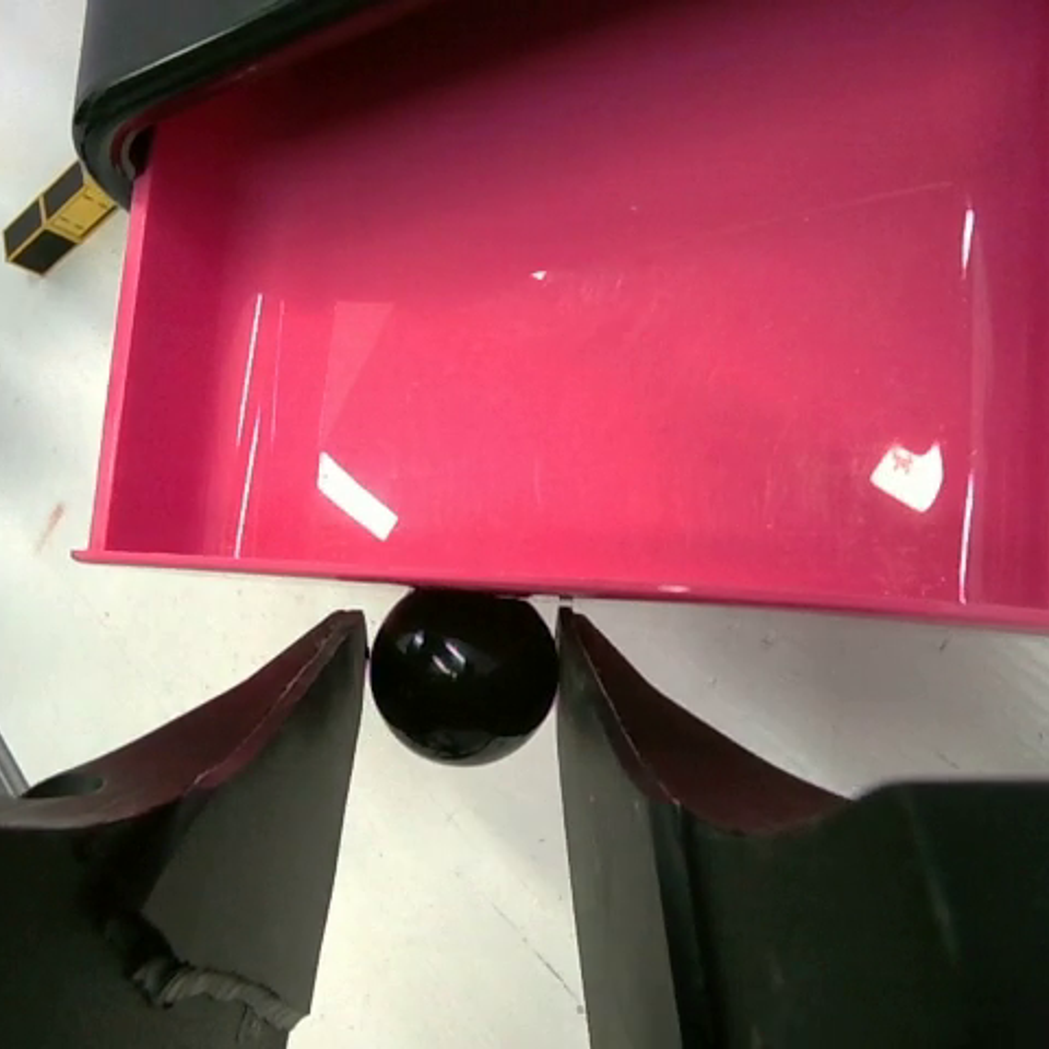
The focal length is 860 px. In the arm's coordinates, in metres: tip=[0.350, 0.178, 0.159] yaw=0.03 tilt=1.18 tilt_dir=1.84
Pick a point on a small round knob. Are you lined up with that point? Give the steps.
Small round knob: pixel (462, 661)
Spot straight below the gripper: (458, 632)
Offset right in the picture ≈ 0.010 m
Offset up in the picture ≈ -0.006 m
Picture right, in the arm's axes = (cos(yaw), sin(yaw)) = (cos(0.03), sin(0.03)) = (1.000, 0.030)
Picture up, in the arm's axes = (-sin(yaw), cos(yaw)) = (-0.030, 1.000)
Move = offset right · picture right + offset up · picture up = 0.010 · (1.000, 0.030) + (-0.006) · (-0.030, 1.000) = (0.010, -0.006) m
Target = tip + move = (0.350, 0.178) + (0.010, -0.006) = (0.360, 0.172) m
Length of the move = √(0.010² + (-0.006)²) = 0.012 m
Lined up (within 0.02 m)? 0.012 < 0.02, so yes
